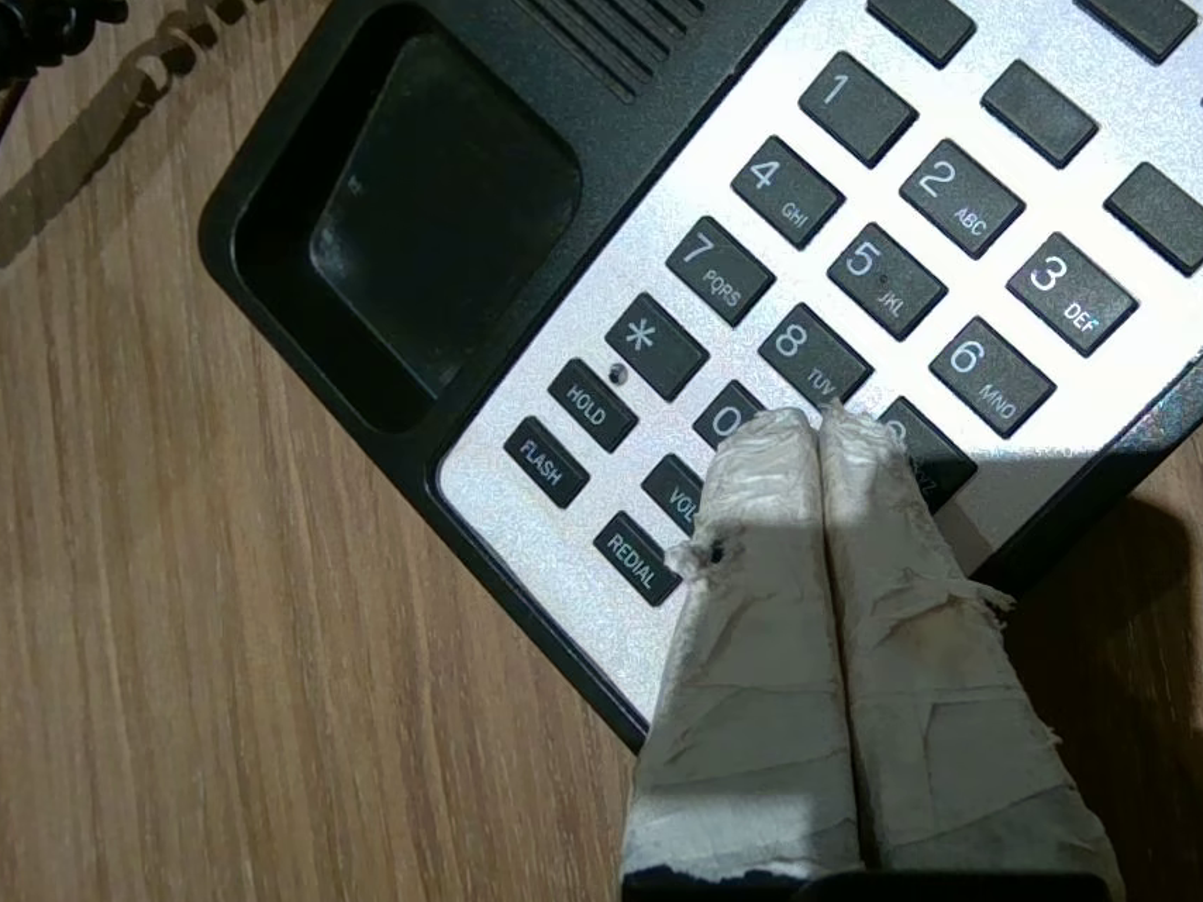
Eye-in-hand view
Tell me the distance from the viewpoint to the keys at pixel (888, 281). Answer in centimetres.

Approximately 13.2 centimetres

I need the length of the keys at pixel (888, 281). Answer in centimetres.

Approximately 1.5 centimetres

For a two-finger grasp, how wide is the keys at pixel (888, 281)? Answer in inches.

Approximately 0.4 inches

